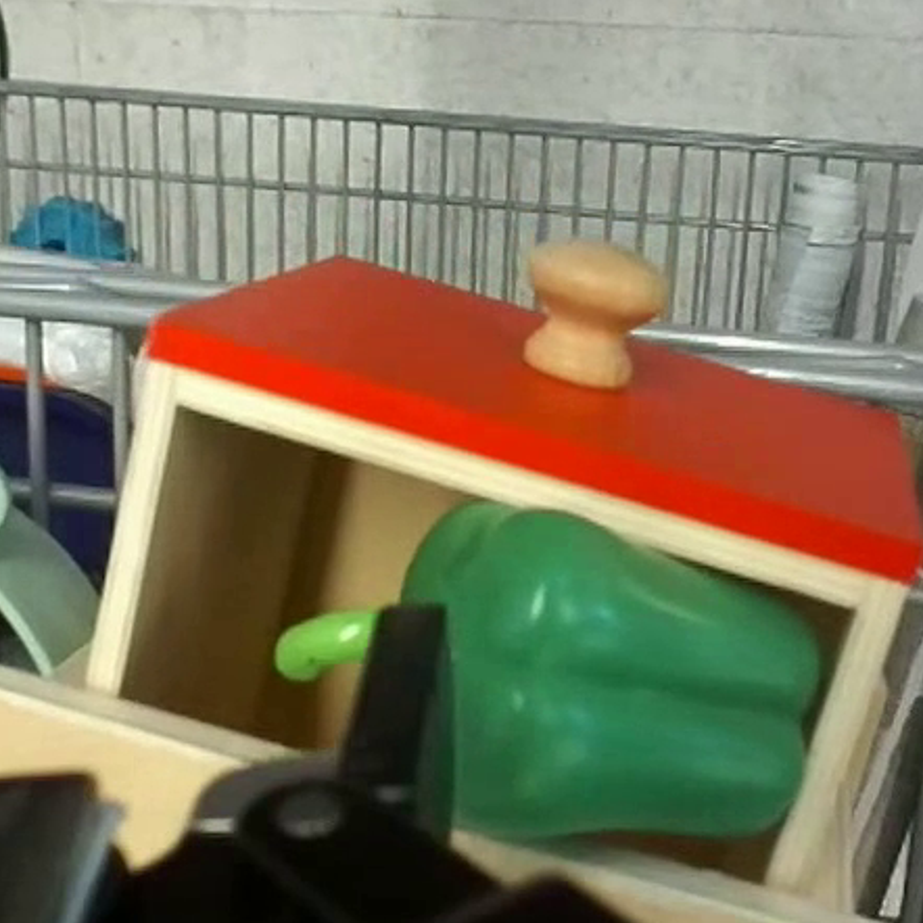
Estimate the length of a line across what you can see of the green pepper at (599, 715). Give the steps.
Actual size ≈ 3.7 cm
Edge pixels: (584, 832), (622, 542)
Apparent size = √((622 - 584)² + (832 - 542)²) = 292 px
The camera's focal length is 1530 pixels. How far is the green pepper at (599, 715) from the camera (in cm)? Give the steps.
Depth = focal length · actual size / apparent size = 1530 · 3.7 / 292 = 19.4 cm
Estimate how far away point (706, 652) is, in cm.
19.8
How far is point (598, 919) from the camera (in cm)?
9.5
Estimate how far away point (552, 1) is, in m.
0.97
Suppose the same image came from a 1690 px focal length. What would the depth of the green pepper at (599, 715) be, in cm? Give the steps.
Depth = focal length · actual size / apparent size = 1690 · 3.7 / 292 = 21.4 cm
